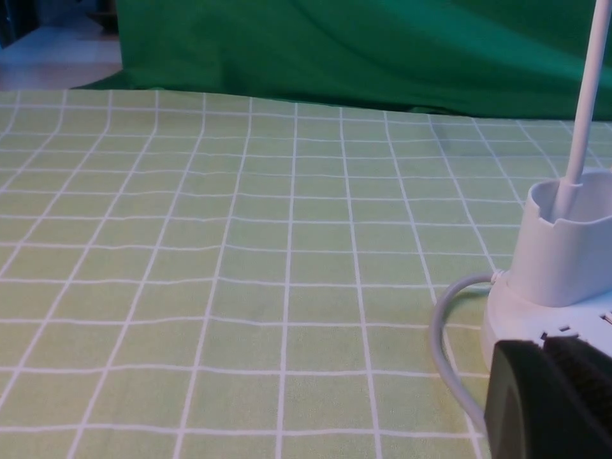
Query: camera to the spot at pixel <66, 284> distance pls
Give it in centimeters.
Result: Judging by eye, the spot at pixel <66, 284> is 38.3 cm from the camera.
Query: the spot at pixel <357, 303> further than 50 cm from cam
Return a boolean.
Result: false
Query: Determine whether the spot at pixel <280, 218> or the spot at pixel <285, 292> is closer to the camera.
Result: Between the spot at pixel <280, 218> and the spot at pixel <285, 292>, the lens is nearest to the spot at pixel <285, 292>.
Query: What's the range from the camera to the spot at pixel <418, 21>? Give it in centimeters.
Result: The spot at pixel <418, 21> lies at roughly 58.1 cm from the camera.
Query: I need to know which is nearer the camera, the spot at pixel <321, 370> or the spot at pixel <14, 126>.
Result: Checking the spot at pixel <321, 370> against the spot at pixel <14, 126>, the one with less depth is the spot at pixel <321, 370>.
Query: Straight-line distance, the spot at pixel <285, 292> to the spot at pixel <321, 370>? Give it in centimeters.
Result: A string stretched from the spot at pixel <285, 292> to the spot at pixel <321, 370> would measure 7.1 cm.
